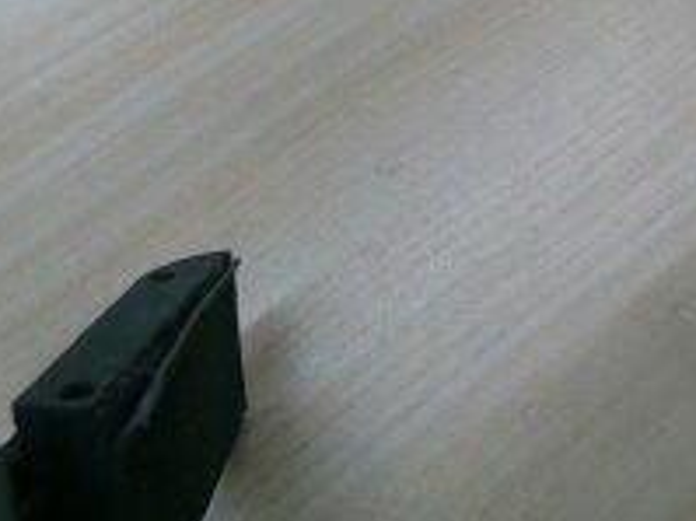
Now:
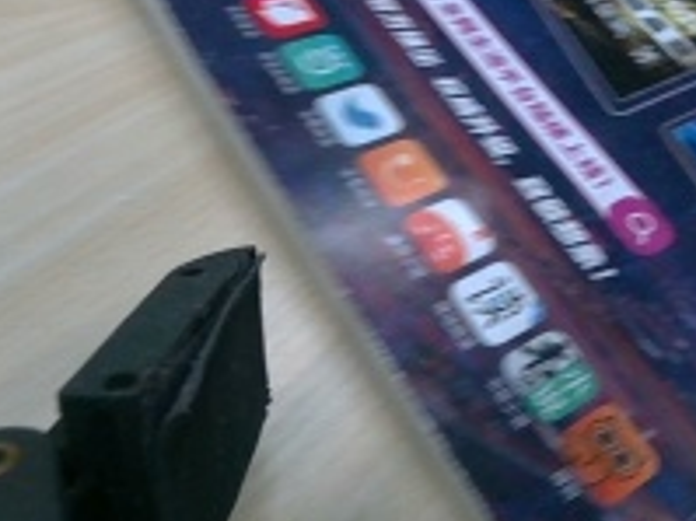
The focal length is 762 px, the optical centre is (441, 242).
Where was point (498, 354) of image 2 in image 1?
moved
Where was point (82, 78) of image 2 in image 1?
out of view
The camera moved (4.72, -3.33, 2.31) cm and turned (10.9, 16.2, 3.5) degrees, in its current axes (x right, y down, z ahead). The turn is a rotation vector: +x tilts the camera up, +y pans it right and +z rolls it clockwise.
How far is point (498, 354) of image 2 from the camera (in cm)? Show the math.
In image 1: it moved, so can't triangulate
Estimated depth: about 12.6 cm
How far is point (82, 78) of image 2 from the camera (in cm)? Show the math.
In image 1: out of view, so can't triangulate
Estimated depth: about 14.6 cm
